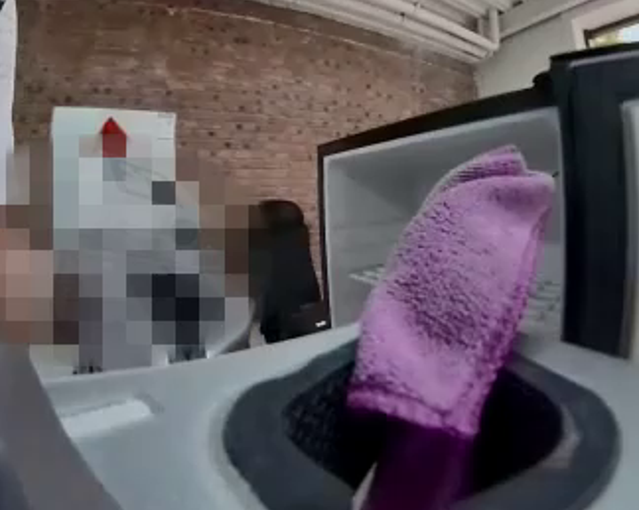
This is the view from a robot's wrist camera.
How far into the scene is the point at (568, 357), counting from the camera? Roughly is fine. ~68 millimeters
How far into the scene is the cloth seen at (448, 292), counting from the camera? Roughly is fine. ~79 millimeters
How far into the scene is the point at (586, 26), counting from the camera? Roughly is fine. ~1156 millimeters
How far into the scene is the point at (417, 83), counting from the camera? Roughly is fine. ~1994 millimeters
